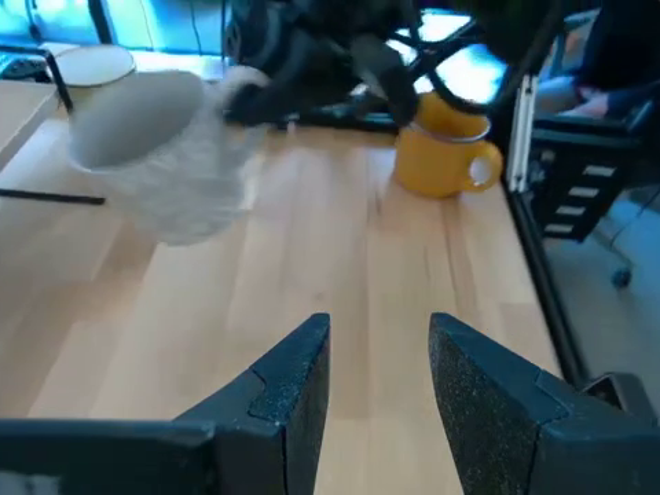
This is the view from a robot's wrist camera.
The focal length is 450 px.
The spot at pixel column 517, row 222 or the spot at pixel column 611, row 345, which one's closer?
spot at pixel column 517, row 222

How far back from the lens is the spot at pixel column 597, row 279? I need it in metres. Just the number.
1.648

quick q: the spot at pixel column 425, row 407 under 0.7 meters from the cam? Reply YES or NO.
YES

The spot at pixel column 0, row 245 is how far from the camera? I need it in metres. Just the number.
0.486

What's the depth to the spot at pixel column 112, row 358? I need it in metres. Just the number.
0.409

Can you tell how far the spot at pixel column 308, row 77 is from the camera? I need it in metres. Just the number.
0.300

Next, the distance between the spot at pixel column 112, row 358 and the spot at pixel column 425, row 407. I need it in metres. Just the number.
0.291

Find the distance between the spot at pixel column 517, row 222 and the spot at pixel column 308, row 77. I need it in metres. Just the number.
0.390

